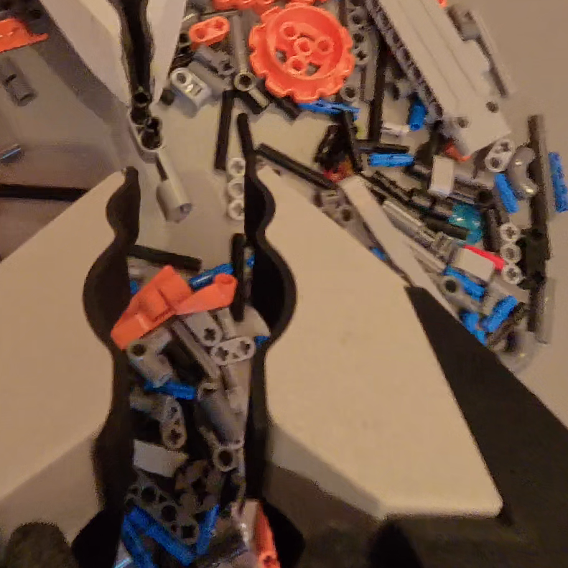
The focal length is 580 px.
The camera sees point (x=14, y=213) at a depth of 186 mm.
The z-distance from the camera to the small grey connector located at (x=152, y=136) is 162 mm.
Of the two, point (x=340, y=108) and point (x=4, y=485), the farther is point (x=340, y=108).
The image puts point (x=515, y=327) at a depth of 231 mm.
